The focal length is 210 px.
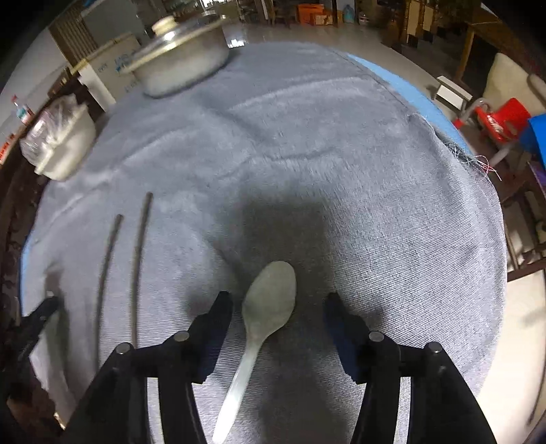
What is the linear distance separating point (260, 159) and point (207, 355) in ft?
0.512

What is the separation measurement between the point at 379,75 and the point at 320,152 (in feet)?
0.692

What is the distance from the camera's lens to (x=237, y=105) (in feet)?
0.700

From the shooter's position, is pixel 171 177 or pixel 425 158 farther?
pixel 171 177

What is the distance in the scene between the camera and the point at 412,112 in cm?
17.3

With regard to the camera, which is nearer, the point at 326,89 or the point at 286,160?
the point at 286,160

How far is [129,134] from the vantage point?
246 mm

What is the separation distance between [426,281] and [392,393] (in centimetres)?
10.4

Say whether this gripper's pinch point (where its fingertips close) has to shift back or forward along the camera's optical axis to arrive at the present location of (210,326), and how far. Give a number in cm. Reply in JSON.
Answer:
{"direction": "back", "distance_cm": 4.4}

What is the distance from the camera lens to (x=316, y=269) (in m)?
0.136

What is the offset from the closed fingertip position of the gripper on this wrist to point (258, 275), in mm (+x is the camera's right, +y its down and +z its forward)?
(-13, -14, 8)

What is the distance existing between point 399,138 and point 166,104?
33.8 cm

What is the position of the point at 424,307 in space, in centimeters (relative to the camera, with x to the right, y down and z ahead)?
(10.4, 4.7, 11.5)

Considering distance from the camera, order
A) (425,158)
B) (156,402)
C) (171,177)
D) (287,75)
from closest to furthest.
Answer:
(156,402)
(425,158)
(171,177)
(287,75)

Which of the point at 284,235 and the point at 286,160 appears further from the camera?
the point at 286,160

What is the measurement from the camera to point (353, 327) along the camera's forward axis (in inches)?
3.31

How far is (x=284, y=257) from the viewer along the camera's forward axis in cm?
14.2

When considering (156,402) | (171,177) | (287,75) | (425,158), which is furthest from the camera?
(287,75)

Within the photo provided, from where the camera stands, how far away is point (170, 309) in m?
0.141

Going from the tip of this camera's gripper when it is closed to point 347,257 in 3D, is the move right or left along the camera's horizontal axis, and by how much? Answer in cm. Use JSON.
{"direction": "right", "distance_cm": 4.7}

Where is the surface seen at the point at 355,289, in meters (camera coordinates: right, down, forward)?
(0.052, 0.032, 0.128)

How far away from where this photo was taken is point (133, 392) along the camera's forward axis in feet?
0.155

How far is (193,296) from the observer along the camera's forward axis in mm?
142

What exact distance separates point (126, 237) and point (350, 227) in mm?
205

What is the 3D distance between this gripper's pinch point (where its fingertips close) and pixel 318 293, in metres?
0.026

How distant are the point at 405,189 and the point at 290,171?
9.8 cm

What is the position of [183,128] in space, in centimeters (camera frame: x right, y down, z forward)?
(-11.5, -14.0, 21.5)
